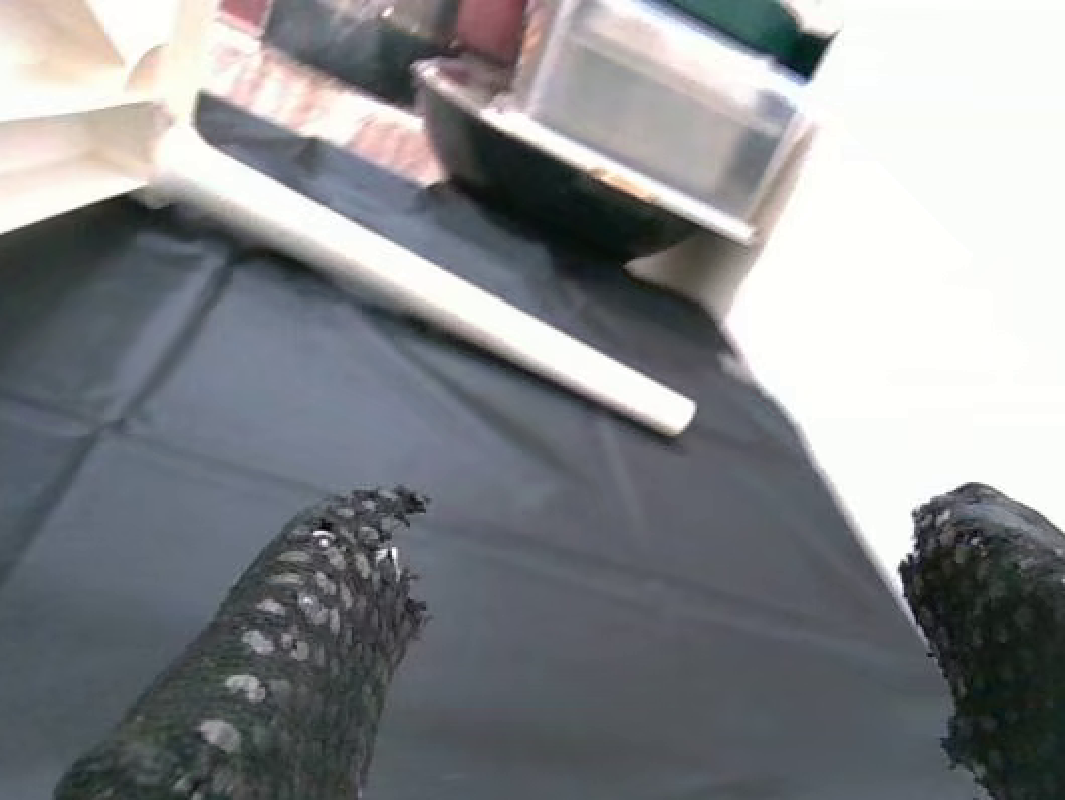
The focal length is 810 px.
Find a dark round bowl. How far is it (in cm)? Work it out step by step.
Location: (575, 202)
Endpoints: (416, 85), (644, 256)
Span in the image = √((644 − 416)² + (256 − 85)²) = 285 px
Actual span ≈ 29.6 cm
Distance = focal length × actual span / span in the image = 810 × 29.6 / 285 = 84.1 cm
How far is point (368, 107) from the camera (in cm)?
102.3
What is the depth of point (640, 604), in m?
0.37
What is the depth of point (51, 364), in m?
0.33
